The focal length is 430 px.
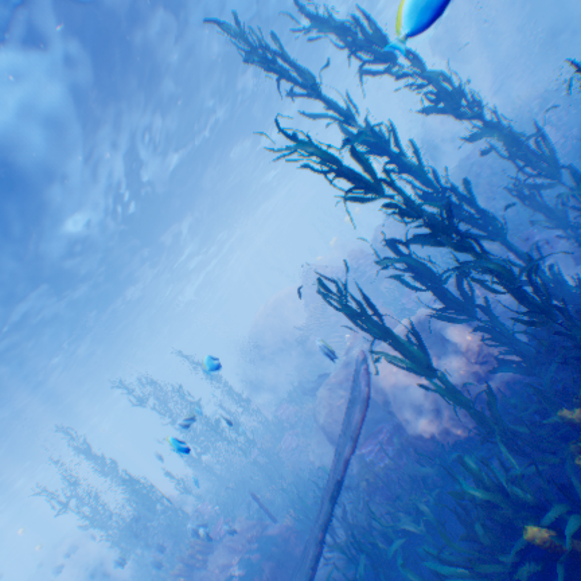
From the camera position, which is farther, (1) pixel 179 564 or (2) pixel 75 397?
(2) pixel 75 397

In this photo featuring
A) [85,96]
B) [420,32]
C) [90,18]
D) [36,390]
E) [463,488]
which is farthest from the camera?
[36,390]

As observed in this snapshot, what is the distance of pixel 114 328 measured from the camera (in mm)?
30544

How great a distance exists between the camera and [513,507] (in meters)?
5.46

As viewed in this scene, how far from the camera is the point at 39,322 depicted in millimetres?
19257

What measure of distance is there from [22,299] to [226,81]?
1304 cm

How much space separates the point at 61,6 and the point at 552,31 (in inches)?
858

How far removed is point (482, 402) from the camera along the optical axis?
828 centimetres

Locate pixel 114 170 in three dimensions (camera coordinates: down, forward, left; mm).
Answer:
(-4639, 16441, 6883)

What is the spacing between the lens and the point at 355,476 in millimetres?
11325

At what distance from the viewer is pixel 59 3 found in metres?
9.79

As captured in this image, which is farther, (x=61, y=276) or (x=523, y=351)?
(x=61, y=276)

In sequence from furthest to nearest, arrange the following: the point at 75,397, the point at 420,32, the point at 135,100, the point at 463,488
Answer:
the point at 75,397
the point at 135,100
the point at 463,488
the point at 420,32

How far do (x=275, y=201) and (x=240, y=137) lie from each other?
2564 cm

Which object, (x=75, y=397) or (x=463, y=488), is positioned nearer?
(x=463, y=488)

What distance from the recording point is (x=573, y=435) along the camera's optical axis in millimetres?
5791

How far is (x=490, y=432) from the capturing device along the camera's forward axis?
6.34 meters

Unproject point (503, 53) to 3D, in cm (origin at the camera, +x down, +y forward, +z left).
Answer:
(-1279, 2550, -1139)

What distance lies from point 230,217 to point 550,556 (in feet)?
117

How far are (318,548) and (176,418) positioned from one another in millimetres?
3652

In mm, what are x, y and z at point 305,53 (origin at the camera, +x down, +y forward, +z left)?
(-13970, 26633, -742)

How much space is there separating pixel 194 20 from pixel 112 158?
541 centimetres

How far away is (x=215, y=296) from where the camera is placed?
64.5 m
